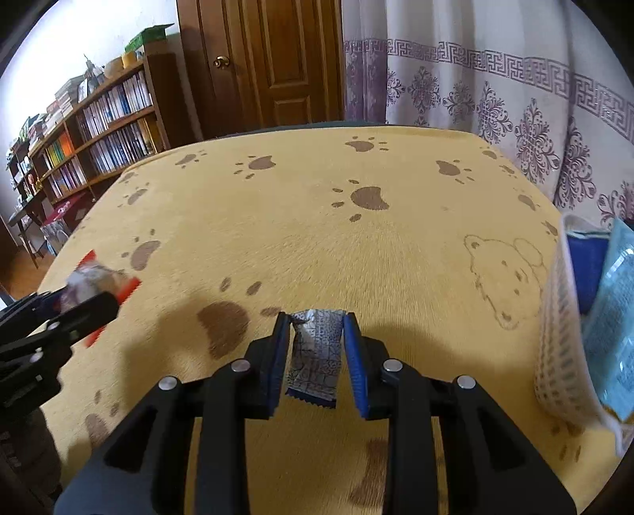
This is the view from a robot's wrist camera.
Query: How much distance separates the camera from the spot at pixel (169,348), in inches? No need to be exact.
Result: approximately 6 inches
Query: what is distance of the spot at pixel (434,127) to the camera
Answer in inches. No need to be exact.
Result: approximately 22 inches
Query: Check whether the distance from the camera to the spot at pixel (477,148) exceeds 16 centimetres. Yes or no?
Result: yes
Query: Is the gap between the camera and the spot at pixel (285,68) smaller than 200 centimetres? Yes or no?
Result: yes
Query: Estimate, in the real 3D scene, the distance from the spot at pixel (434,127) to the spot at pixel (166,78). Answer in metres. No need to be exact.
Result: approximately 1.18 metres
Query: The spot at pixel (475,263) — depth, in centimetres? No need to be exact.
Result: approximately 18 centimetres
